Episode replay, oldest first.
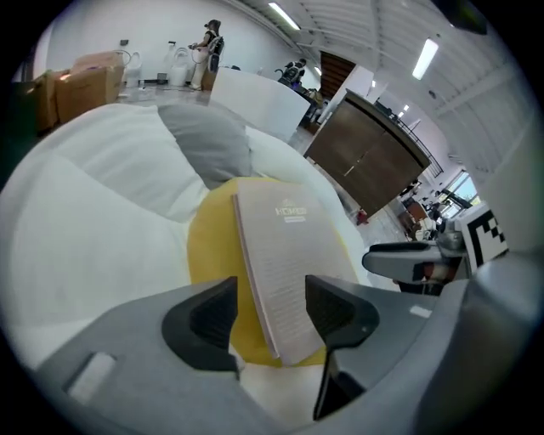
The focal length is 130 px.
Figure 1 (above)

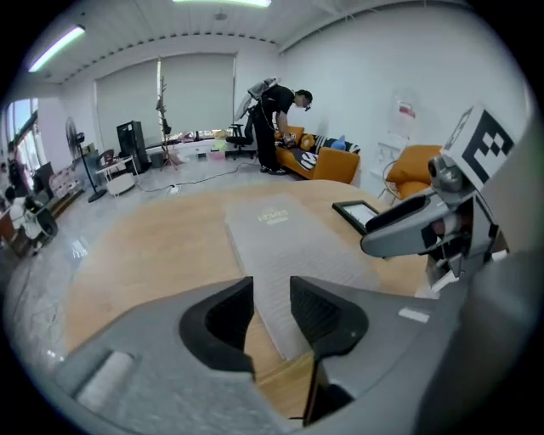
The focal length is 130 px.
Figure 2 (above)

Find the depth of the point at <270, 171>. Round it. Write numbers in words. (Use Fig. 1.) Thirty-four centimetres.
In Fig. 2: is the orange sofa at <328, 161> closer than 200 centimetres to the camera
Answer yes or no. Yes.
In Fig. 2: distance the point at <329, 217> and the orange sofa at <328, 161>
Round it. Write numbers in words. One hundred ten centimetres.
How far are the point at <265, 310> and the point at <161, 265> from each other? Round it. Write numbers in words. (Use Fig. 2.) Nineteen centimetres.
